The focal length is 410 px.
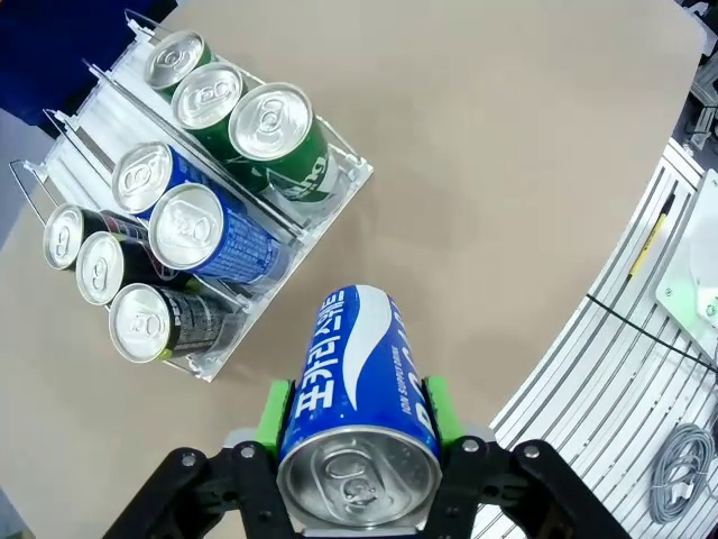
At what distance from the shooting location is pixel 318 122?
0.773ft

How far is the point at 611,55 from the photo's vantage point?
35.0 cm

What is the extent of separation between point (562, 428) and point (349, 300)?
40.7cm

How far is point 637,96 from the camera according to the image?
343mm

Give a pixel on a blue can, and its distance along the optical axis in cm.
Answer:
[357, 393], 11.2 cm

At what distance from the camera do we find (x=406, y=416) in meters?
0.107

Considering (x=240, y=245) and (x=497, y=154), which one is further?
(x=497, y=154)

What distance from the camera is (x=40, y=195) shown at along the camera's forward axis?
0.407 meters

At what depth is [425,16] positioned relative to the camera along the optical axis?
1.230 ft

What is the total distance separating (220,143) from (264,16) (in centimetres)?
25.9

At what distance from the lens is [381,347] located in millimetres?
142

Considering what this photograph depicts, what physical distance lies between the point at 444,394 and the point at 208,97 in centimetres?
22.3

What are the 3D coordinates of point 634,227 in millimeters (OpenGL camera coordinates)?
(368, 60, -456)

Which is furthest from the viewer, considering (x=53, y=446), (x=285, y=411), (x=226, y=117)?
(x=53, y=446)

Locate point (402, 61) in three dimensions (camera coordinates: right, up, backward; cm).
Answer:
(4.2, 21.3, -37.1)

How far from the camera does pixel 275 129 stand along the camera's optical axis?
0.222m

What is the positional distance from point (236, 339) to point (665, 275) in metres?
0.528

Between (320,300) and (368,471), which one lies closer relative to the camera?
(368,471)
